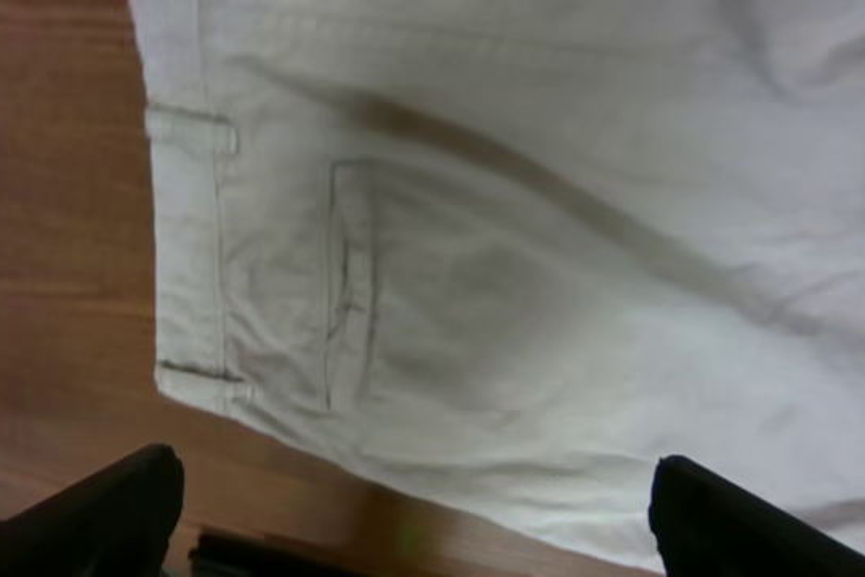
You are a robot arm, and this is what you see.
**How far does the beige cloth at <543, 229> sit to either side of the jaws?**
That's 5.4 centimeters right.

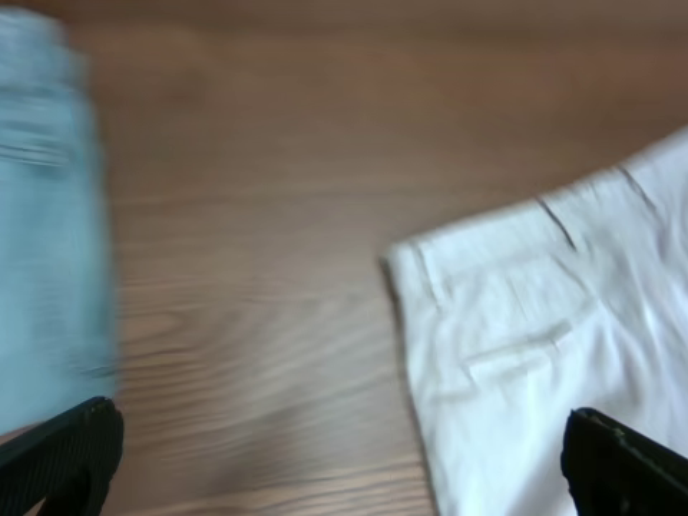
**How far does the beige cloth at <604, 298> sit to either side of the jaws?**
That's 22.5 centimeters right.

